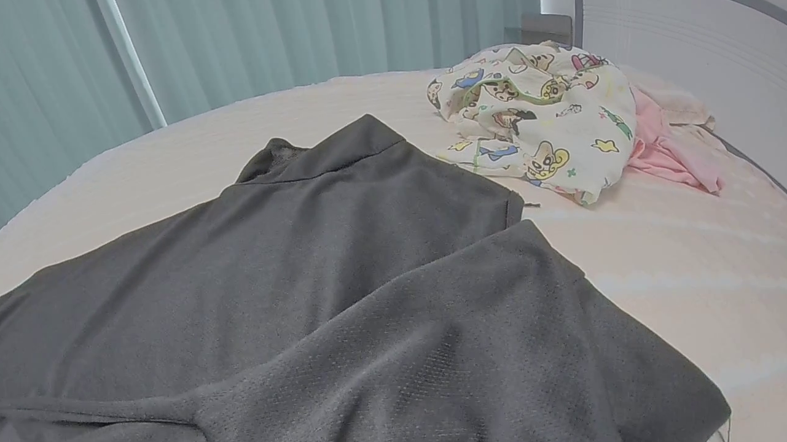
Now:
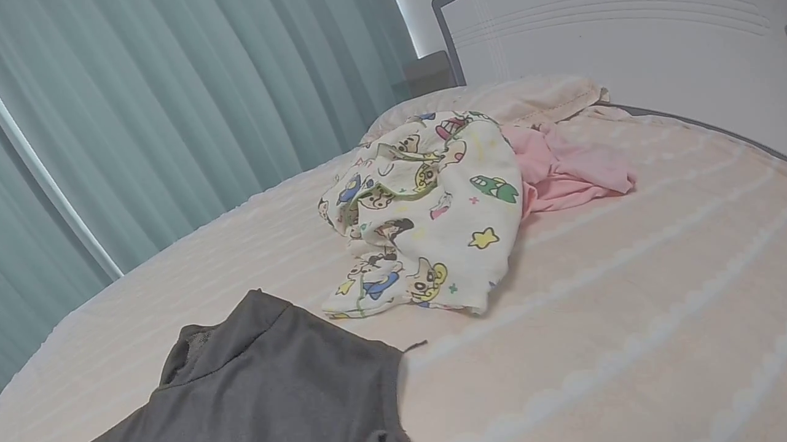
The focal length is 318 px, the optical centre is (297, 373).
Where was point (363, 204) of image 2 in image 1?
[487, 89]
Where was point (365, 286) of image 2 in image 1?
[481, 149]
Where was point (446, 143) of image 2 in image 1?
[578, 71]
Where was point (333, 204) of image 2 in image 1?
[447, 87]
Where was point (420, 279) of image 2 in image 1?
[537, 160]
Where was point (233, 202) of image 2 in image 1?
[312, 80]
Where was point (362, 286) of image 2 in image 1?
[478, 149]
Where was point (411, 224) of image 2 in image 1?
[534, 117]
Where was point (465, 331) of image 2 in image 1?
[574, 211]
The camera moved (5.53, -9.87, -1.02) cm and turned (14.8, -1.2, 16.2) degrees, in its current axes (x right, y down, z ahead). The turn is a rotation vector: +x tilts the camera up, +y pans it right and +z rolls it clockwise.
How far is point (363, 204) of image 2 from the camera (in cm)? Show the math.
Same point in image 1: (487, 89)
Lens distortion: too large to triangulate
Estimated depth ≈ 33.5 cm
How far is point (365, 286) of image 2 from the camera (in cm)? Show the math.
Same point in image 1: (481, 149)
Lens distortion: too large to triangulate
Estimated depth ≈ 28.6 cm
